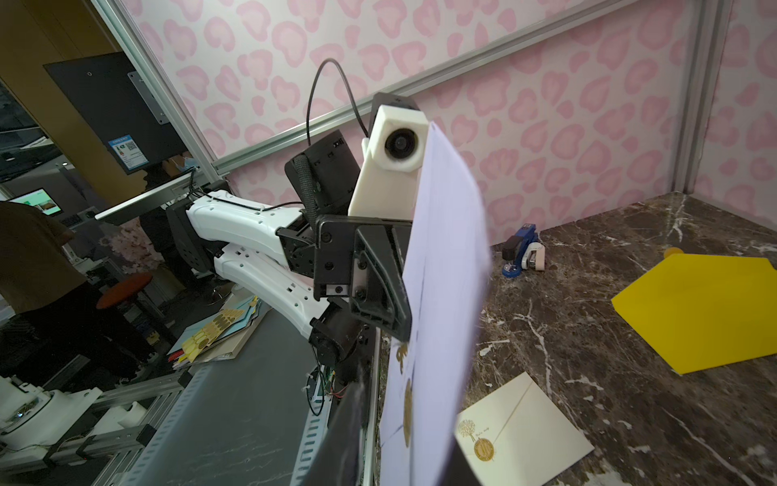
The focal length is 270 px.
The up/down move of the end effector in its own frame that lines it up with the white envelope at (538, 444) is 11 inches down.
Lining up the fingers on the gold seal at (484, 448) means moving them 5 inches to the right and 12 inches down.
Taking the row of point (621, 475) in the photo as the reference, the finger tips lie above it.
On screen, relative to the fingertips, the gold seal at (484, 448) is lower.
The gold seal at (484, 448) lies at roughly 14 inches from the camera.
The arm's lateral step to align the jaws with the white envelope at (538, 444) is 8 inches to the right.
